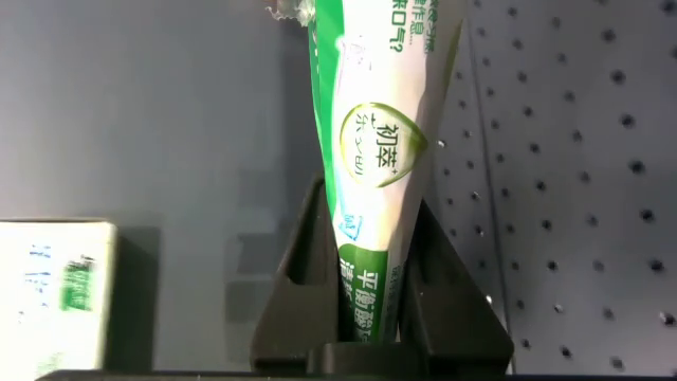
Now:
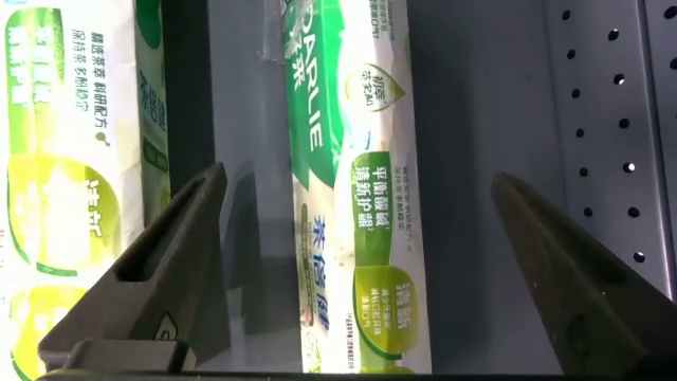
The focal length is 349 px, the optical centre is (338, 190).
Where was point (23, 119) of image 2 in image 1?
out of view
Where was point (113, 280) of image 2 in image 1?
on the gripper
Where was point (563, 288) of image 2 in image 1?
on the gripper
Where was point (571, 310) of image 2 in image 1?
on the gripper
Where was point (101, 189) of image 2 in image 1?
out of view
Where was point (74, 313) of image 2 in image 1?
on the gripper
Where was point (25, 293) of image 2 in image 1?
out of view
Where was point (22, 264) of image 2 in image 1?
out of view
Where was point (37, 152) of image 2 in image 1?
out of view
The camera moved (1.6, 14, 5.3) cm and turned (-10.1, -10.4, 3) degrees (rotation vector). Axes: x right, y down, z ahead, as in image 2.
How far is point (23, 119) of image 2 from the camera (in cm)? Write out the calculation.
Same point in image 1: out of view, so can't triangulate
Depth by eye ≈ 9.6 cm
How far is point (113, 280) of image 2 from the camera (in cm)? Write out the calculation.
Same point in image 1: it moves with the camera, so can't triangulate
Depth by eye ≈ 7.5 cm
